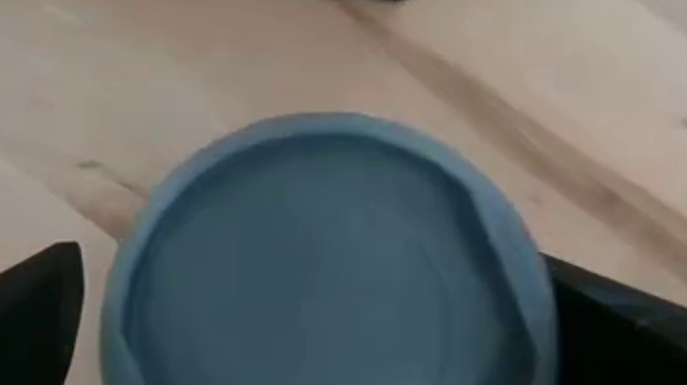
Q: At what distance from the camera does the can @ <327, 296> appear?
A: 9.3 cm
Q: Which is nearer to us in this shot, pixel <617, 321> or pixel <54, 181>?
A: pixel <617, 321>
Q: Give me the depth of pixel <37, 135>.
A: 15.8 cm
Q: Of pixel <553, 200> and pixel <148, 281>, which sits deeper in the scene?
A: pixel <553, 200>
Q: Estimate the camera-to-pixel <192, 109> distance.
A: 16.4 cm
